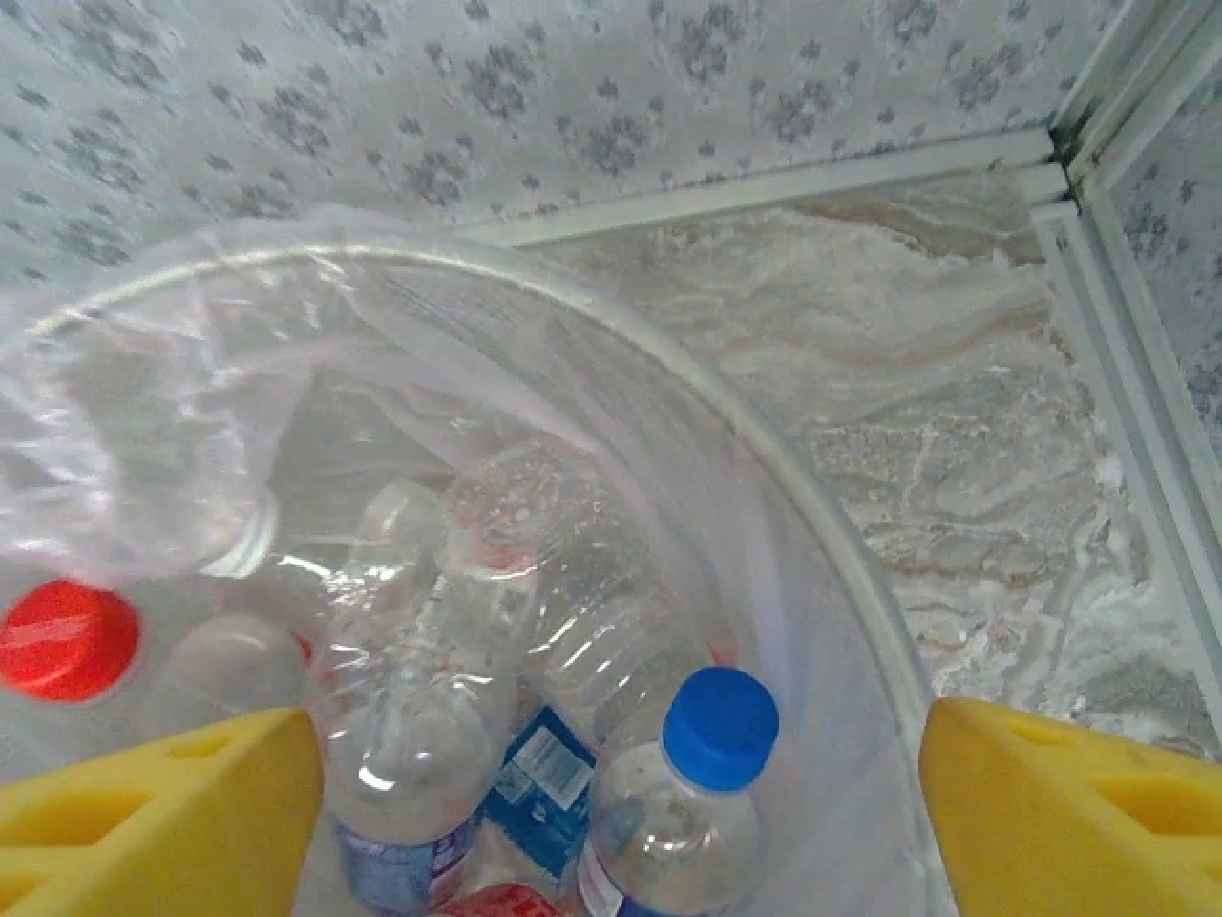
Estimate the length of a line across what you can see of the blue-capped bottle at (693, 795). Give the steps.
True span ≈ 4.8 cm
Edges: (594, 784), (752, 802)
Span in pixels = √((752 - 594)² + (802 - 784)²) = 159 px
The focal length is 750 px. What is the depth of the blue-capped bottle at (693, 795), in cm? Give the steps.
Depth = focal length · true span / span in pixels = 750 · 4.8 / 159 = 22.6 cm
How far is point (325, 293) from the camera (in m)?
0.170
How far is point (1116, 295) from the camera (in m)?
0.480
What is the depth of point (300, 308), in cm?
16.8
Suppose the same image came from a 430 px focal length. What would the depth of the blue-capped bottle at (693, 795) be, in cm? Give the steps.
Depth = focal length · true span / span in pixels = 430 · 4.8 / 159 = 13.0 cm
